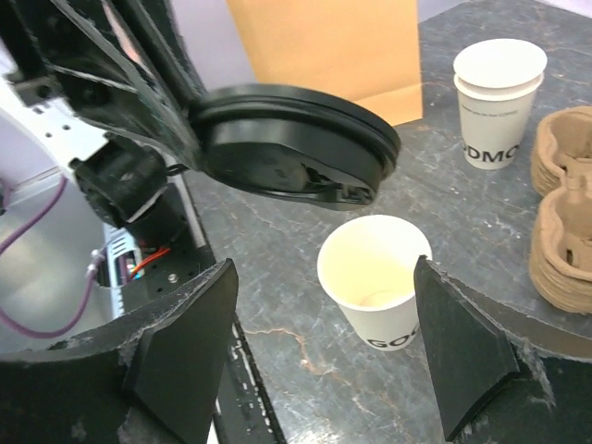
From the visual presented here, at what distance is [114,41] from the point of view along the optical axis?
142 millimetres

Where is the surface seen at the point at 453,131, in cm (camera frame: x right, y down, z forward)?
(21.7, -12.4, 53.1)

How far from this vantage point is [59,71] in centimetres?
17.3

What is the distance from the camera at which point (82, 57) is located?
17.1 centimetres

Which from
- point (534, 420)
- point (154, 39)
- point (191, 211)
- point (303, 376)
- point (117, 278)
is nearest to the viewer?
point (534, 420)

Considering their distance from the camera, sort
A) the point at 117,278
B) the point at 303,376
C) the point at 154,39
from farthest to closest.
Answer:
the point at 117,278
the point at 303,376
the point at 154,39

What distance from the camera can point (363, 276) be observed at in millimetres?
348

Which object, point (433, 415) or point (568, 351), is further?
point (433, 415)

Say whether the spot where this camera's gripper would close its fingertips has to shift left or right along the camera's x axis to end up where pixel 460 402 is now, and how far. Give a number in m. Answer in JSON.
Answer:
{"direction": "right", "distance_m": 0.029}

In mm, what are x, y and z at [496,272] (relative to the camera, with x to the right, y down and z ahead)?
(202, 51, 385)

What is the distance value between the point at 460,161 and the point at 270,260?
10.59 inches

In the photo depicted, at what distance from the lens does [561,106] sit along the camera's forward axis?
0.504m

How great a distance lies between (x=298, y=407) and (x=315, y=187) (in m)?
0.265

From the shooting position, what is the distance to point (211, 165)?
0.165m

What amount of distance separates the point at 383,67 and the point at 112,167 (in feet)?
1.129

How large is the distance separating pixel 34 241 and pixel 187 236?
265 millimetres

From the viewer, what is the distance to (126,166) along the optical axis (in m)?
0.439

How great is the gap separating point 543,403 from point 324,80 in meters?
0.504

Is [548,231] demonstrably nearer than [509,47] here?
Yes

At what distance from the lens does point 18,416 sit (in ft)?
0.171

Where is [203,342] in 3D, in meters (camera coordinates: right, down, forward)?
(-0.025, 0.033, 0.110)

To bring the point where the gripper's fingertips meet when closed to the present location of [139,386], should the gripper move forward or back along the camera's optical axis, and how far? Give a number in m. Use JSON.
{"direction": "back", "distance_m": 0.075}

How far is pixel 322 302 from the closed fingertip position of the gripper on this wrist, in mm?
281

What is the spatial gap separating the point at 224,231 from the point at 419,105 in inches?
12.66

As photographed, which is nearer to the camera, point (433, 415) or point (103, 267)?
point (433, 415)

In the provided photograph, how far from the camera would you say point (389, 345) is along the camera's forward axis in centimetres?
35.3

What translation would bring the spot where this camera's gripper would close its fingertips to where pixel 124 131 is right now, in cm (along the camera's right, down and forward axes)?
(-8.5, -5.6, 3.0)
